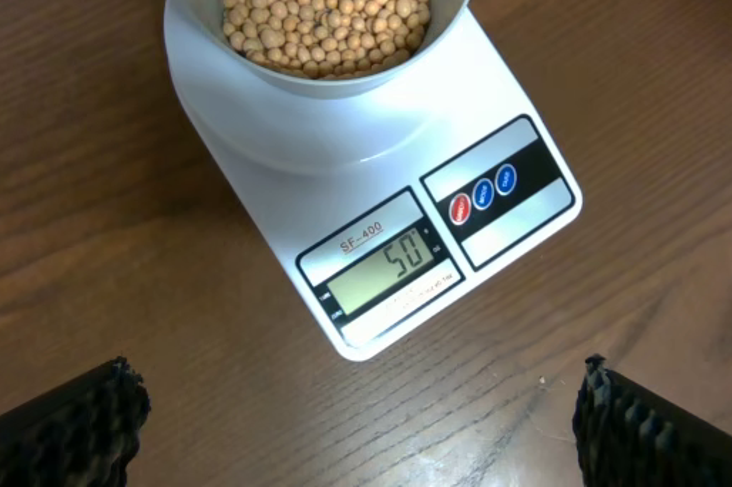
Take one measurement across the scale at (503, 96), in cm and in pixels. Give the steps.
Physical size ~ 15.0 cm
Edges: (234, 189), (483, 32)
Size in pixels = sqrt((483 - 234)**2 + (189 - 32)**2) = 294 px
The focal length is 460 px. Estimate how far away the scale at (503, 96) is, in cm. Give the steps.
Depth = focal length * physical size / size in pixels = 460 * 15.0 / 294 = 23.5 cm
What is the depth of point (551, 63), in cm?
26.4
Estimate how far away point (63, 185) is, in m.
0.235
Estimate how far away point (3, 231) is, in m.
0.230
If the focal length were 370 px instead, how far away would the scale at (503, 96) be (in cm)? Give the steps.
Depth = focal length * physical size / size in pixels = 370 * 15.0 / 294 = 18.9 cm
